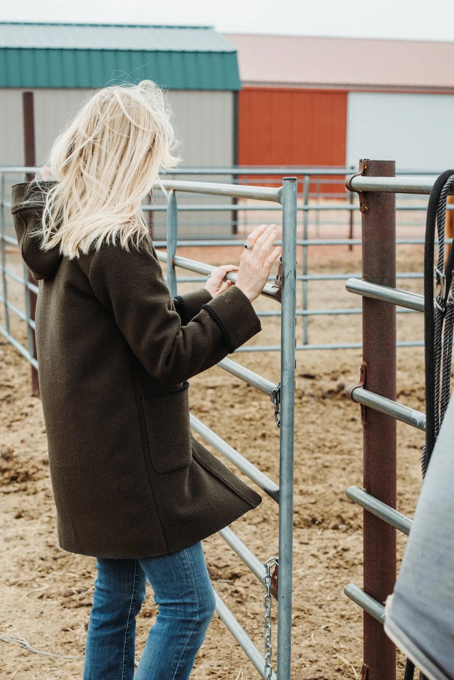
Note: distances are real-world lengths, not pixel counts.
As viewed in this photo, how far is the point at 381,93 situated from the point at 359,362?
24.9 meters

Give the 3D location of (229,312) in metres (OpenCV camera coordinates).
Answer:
(0.01, -0.05, 1.80)

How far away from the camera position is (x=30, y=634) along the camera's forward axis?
9.76ft

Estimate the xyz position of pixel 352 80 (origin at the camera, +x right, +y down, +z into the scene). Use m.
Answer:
(4.32, -8.94, 33.25)

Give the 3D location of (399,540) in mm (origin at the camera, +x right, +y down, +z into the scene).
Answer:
(660, 772, 3625)

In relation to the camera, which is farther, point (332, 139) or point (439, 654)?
point (332, 139)

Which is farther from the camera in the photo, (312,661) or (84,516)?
(312,661)

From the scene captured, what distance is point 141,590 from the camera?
2000mm

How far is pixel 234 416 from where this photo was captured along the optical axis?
5418mm

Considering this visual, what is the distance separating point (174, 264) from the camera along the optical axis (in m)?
2.82

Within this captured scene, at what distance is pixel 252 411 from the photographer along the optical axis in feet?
18.2

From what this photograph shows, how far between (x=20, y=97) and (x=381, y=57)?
2497 cm

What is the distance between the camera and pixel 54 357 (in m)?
1.81

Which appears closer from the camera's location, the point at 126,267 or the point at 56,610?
the point at 126,267

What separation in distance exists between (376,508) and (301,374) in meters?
4.69

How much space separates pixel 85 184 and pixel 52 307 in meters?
0.24

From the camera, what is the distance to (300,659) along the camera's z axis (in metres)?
2.79

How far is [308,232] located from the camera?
18200 mm

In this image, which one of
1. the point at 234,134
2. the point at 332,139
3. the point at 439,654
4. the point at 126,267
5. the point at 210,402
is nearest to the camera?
the point at 439,654

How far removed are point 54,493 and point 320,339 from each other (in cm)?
610

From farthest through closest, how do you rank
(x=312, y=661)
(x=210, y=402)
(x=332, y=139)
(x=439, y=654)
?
(x=332, y=139) > (x=210, y=402) > (x=312, y=661) > (x=439, y=654)

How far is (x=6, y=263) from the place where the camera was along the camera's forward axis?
1329cm

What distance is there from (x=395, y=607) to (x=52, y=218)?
3.33ft
